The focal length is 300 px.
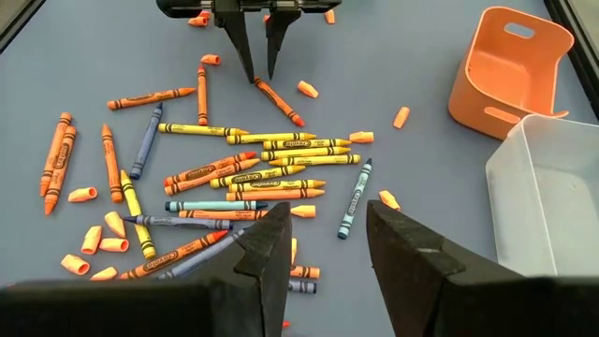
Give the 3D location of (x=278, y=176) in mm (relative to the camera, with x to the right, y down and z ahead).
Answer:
(-19, 7, 299)

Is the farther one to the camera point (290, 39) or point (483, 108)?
point (290, 39)

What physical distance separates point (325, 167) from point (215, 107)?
0.138m

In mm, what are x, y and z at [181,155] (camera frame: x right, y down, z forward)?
(-117, -13, 306)

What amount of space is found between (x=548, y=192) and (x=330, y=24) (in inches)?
12.77

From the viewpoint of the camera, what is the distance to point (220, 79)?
0.357m

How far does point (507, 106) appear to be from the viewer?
29.1 centimetres

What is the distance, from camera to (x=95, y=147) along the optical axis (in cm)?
30.3

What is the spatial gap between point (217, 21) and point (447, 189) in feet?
0.951

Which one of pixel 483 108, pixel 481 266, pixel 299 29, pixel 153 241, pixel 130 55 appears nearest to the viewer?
pixel 481 266

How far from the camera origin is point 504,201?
276 mm

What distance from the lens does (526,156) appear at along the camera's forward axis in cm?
25.4

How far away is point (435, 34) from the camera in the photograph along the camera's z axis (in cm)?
42.1

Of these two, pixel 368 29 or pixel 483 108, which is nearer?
pixel 483 108

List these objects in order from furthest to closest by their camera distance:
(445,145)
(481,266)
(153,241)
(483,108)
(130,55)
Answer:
(130,55), (445,145), (483,108), (153,241), (481,266)

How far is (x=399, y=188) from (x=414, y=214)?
0.095 feet

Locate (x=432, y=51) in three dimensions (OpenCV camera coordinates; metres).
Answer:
(0.179, -0.156, 0.404)

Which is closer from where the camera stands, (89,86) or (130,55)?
(89,86)

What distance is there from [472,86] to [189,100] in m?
0.295

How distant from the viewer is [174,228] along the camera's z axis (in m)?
0.270

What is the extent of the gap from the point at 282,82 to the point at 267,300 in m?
0.321

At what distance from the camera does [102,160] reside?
0.297 meters

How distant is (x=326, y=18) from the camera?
423 mm
